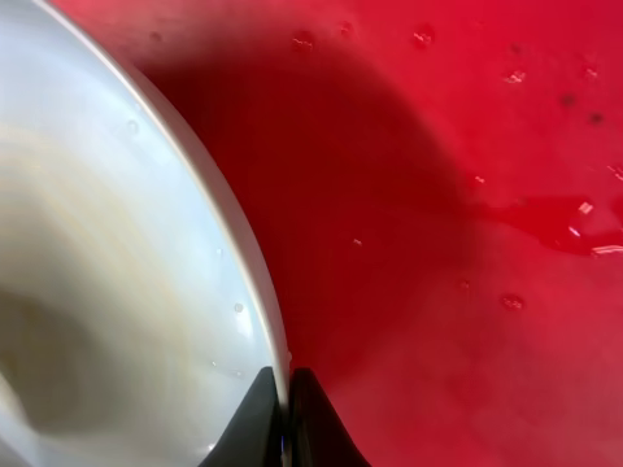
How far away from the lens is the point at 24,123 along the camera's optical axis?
0.100 metres

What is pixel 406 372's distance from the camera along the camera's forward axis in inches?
5.16

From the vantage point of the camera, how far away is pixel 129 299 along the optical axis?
0.105m

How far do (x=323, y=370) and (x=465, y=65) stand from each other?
0.099 meters

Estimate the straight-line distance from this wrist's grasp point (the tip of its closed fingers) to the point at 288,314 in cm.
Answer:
4.4

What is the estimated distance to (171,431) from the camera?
11.4 cm

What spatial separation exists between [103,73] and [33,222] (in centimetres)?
5.0

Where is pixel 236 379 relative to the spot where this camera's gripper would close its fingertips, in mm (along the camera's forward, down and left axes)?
(6, 1, 12)

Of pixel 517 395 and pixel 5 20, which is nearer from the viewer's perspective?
pixel 5 20

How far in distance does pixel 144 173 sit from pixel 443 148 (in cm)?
7.5

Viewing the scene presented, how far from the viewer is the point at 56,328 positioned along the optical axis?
11.9cm

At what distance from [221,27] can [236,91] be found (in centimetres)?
1.9

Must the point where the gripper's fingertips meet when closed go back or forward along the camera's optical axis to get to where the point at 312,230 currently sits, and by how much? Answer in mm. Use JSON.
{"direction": "forward", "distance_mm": 34}

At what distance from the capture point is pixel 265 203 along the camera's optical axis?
13.1cm

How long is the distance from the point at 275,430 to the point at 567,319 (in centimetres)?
8.6

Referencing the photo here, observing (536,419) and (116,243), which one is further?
(536,419)

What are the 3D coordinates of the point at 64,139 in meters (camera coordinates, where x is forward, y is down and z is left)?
(0.097, -0.023, 0.060)

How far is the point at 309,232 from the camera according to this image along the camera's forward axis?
0.129 meters

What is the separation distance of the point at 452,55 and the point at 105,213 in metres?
0.094

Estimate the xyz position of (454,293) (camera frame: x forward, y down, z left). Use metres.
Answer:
(0.121, 0.017, -0.040)

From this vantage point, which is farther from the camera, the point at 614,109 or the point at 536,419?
the point at 536,419

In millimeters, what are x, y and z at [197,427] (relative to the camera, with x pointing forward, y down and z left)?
(110, 52, 30)

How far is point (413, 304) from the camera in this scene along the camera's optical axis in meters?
0.125

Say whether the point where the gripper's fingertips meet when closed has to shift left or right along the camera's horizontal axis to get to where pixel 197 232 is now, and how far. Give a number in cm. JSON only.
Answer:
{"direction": "left", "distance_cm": 1.9}

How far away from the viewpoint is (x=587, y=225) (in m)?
0.107
